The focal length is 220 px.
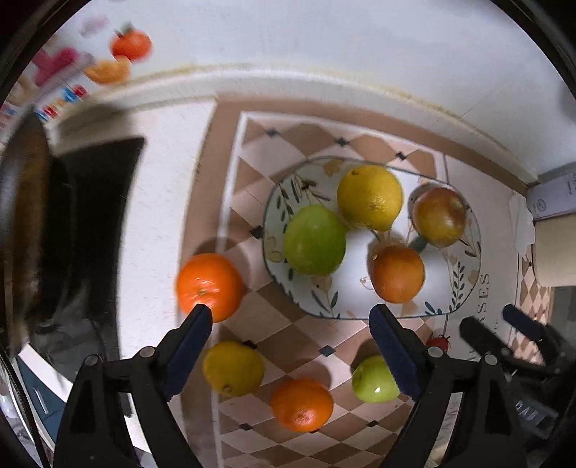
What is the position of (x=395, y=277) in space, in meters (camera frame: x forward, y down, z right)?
(0.169, 0.027, 0.089)

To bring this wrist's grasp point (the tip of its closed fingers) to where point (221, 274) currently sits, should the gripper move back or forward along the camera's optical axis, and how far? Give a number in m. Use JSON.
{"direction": "forward", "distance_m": 0.043}

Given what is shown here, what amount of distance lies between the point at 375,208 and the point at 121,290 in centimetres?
28.6

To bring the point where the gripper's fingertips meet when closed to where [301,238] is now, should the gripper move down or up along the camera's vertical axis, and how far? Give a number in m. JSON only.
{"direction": "up", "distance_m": 0.040}

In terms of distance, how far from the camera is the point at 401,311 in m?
0.20

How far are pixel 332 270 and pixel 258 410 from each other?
18.6 cm

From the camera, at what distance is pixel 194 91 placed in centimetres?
21.8

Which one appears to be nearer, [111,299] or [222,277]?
[222,277]

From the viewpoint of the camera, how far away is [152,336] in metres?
0.20

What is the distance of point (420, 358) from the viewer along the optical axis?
66 millimetres

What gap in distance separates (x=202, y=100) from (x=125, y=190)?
15.4cm

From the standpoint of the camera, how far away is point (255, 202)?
0.733ft

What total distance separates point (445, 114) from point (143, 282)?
443mm

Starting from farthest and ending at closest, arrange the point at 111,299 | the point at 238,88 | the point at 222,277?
1. the point at 238,88
2. the point at 111,299
3. the point at 222,277

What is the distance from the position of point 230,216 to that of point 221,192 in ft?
0.10

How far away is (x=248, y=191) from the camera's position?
0.22 meters

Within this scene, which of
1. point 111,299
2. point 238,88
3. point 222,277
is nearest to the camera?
point 222,277

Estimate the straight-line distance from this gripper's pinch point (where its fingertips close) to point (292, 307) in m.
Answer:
0.09

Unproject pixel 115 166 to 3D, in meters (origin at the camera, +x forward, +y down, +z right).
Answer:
(0.215, -0.104, -0.234)

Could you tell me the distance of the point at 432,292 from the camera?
214 mm

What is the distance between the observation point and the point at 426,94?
0.19 metres

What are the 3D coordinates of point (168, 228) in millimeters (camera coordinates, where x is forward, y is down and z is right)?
(216, -18, -132)

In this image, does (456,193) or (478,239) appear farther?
(478,239)

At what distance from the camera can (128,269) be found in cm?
20.8

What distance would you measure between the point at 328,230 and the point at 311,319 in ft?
0.33

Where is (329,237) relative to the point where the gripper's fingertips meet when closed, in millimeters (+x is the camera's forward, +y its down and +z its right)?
(36, -40, 31)
